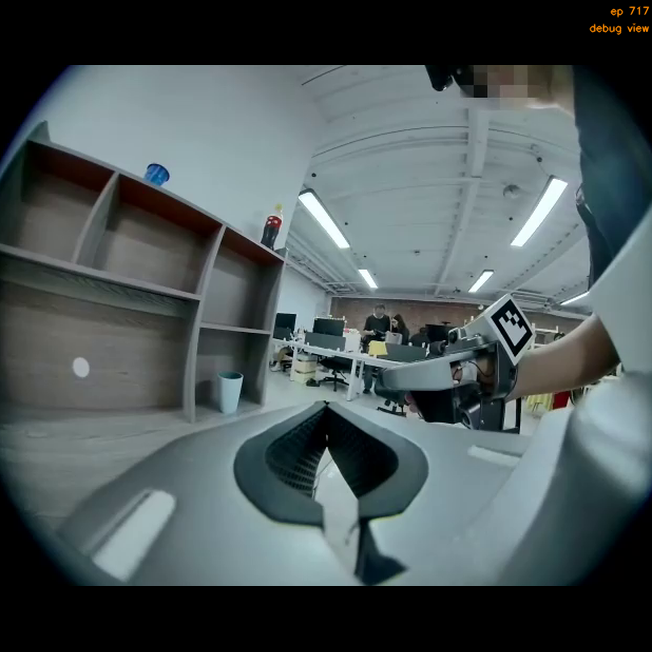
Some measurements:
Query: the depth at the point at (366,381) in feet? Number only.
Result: 9.5
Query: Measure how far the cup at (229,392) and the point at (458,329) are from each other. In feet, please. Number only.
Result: 1.9
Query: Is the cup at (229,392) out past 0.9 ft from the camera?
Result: Yes
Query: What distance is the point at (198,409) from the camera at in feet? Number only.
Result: 1.3
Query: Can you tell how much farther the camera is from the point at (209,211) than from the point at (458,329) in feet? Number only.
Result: 0.7
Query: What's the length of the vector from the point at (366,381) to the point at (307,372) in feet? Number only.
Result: 3.8
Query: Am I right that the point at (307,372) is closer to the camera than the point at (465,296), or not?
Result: Yes
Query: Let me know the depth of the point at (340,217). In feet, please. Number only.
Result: 7.5
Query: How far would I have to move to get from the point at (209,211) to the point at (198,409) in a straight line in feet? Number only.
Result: 2.1
